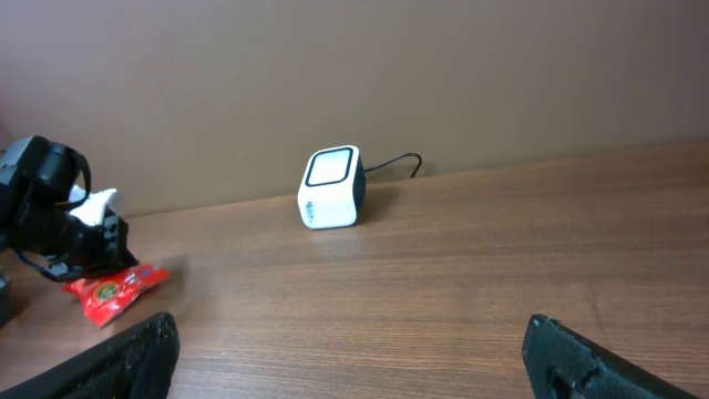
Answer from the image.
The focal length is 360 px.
In camera coordinates, point <342, 356> has a depth of 325 millimetres.
Of point <79, 98> and point <432, 162>, the lower depth value goes to point <432, 162>.
Of the two, point <218, 112> and point <219, 252>, the one nearest the camera is point <219, 252>.
Measured in 3D, the distance from point <219, 252> to point <432, 162> is 383 millimetres.
The z-distance from the camera to point <490, 196> is 505 millimetres.
In this image, the depth of point <694, 169> is roughly 437 millimetres.
The estimated distance from point <342, 356> to point <694, 169> is 477 millimetres.
